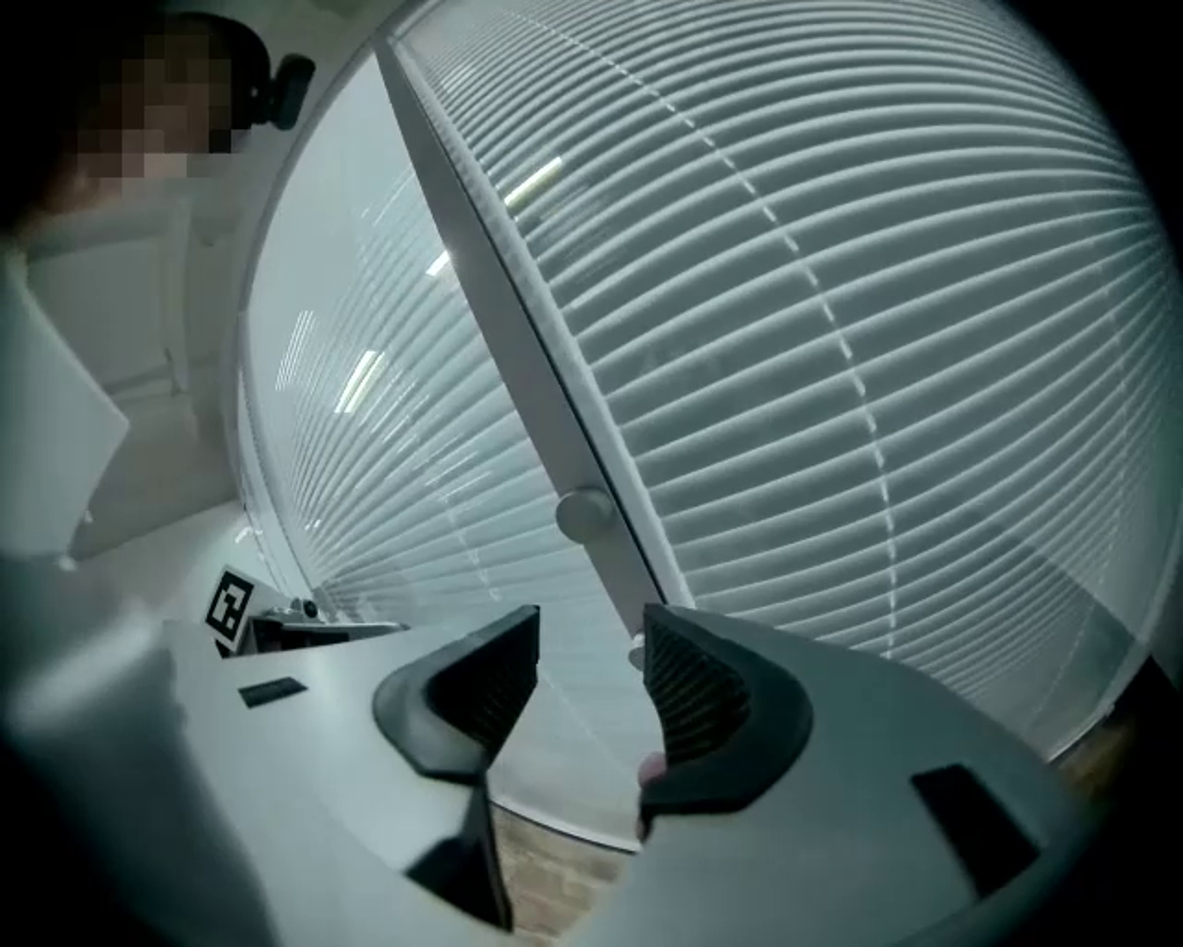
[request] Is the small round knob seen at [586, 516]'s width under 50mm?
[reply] yes
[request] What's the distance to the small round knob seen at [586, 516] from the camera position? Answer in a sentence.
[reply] From where the picture was taken, the small round knob seen at [586, 516] is about 16.2cm away.
